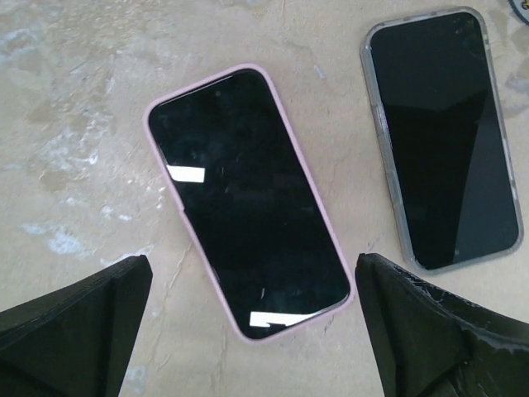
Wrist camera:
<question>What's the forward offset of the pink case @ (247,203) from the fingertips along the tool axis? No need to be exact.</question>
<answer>Looks like 0.05 m.</answer>
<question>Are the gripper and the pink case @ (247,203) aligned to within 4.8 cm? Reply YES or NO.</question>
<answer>YES.</answer>
